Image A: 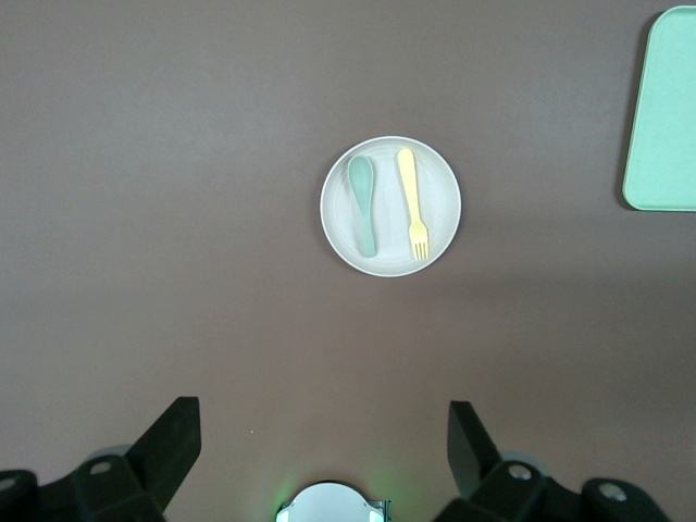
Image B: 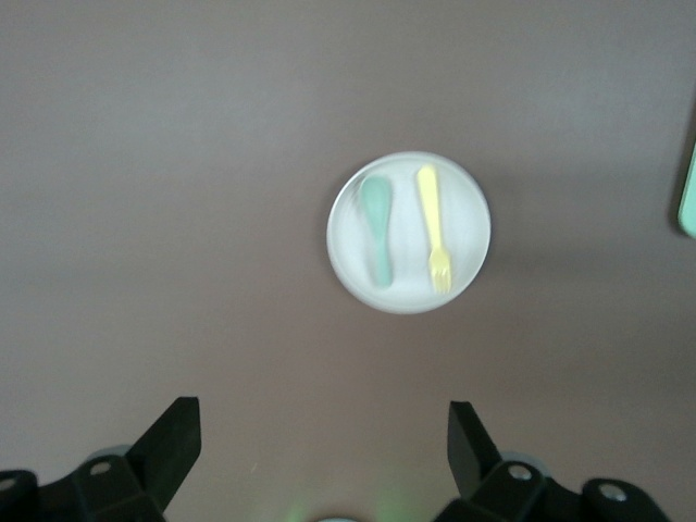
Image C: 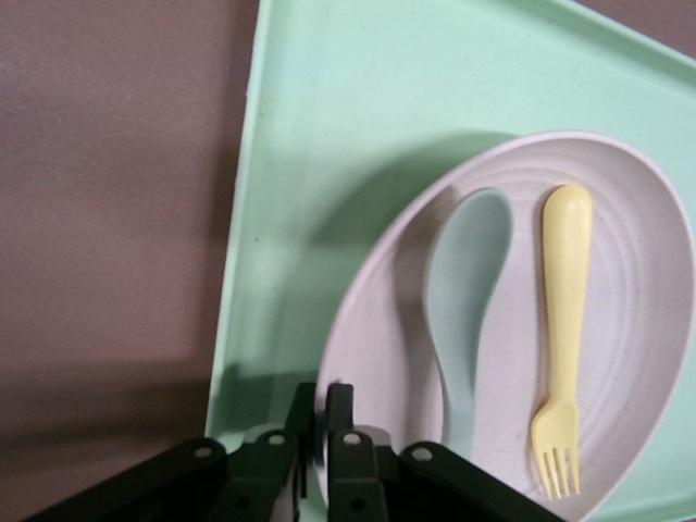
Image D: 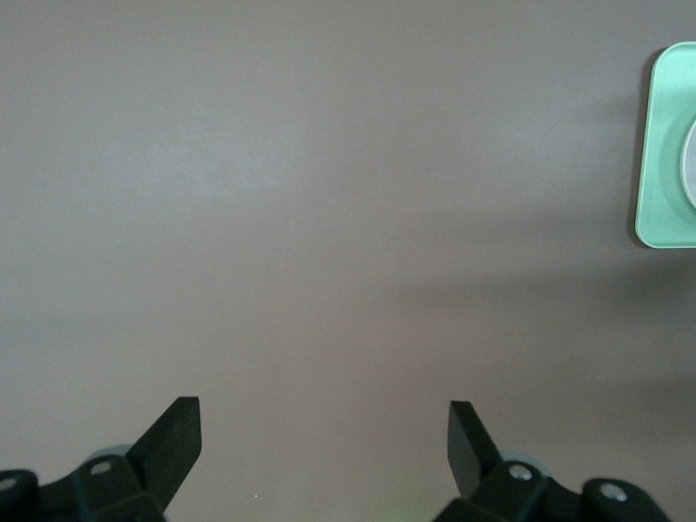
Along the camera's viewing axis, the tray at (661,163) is 57.0 cm out.
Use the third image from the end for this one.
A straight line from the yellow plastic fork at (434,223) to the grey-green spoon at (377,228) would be 7.1 cm long.
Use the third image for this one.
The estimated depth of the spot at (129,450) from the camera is 14.5 cm.
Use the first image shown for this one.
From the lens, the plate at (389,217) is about 62.3 cm away.
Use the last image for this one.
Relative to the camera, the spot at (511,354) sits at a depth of 61.7 cm.
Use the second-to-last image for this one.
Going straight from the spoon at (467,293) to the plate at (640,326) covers 11.4 cm.
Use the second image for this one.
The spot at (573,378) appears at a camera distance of 58.9 cm.
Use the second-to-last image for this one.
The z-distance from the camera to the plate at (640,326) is 20.2 cm.
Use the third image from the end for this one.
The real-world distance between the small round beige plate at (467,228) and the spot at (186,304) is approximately 38.8 cm.
